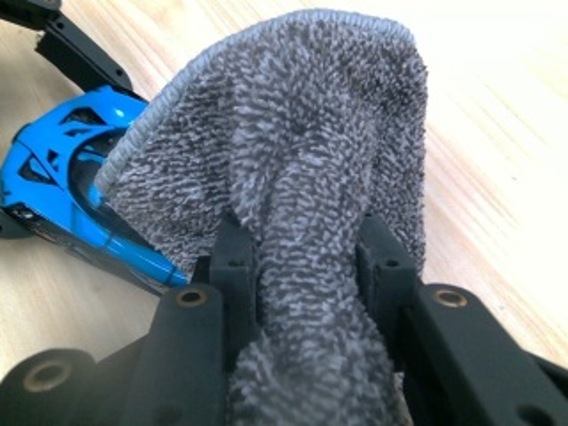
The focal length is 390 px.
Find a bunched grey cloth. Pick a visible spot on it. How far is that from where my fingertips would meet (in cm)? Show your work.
Where the fingertips would meet: at (292, 235), depth ≈ 11.2 cm
Bunched grey cloth: at (304, 134), depth ≈ 9.0 cm
Forward = object depth - fingertip depth = 9.0 - 11.2 = -2.2 cm
Right of the fingertips ≈ 0.1 cm
Down from the fingertips ≈ -2.5 cm
Distance = √(forward² + right² + down²) = √((-2.2)² + 0.1² + (-2.5)²) = 3.3 cm
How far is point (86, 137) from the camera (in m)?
0.150
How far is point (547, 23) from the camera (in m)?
0.241
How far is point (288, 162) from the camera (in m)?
0.089
